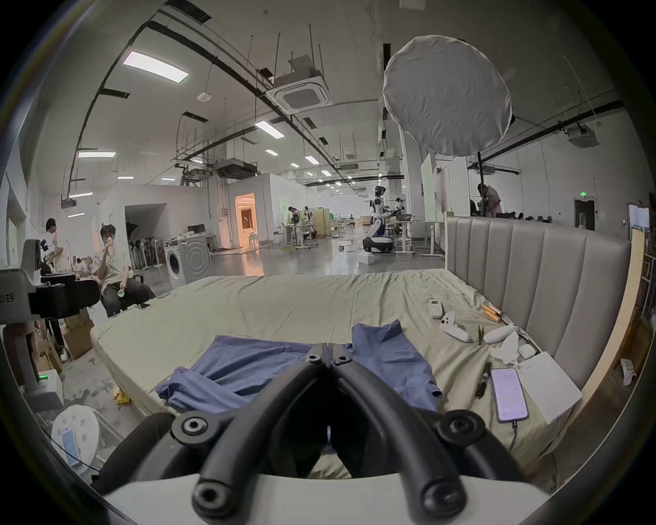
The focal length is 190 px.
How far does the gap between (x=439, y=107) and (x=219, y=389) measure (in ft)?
5.327

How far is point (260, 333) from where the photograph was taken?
640 mm

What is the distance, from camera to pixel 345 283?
1.094 meters

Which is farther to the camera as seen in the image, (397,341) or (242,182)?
(242,182)

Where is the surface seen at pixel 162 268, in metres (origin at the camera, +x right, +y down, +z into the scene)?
(-5.718, 0.180, 5.126)

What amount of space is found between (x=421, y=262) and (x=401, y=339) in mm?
3088

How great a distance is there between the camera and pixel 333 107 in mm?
5336

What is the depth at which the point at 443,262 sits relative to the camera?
3086 millimetres

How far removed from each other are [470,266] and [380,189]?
388.0 centimetres

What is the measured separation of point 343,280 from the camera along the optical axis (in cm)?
115.4

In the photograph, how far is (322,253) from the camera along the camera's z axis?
16.785 ft

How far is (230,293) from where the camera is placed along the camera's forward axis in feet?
3.468

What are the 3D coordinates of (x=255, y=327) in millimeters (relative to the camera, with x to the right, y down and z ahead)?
(-275, 244, 680)

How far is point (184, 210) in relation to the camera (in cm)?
636.0

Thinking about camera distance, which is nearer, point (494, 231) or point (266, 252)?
point (494, 231)

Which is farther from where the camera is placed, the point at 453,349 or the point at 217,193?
the point at 217,193

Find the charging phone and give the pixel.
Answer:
(508,394)

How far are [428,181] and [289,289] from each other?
4.069m
